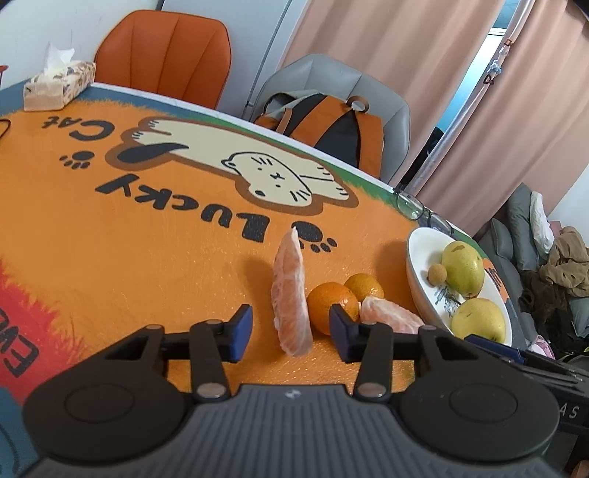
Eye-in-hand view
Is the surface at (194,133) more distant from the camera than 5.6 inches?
Yes.

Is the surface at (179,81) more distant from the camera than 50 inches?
No.

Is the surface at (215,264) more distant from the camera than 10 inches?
No.

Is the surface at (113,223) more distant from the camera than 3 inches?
Yes.

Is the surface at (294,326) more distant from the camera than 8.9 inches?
No.

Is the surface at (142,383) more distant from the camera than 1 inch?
Yes.

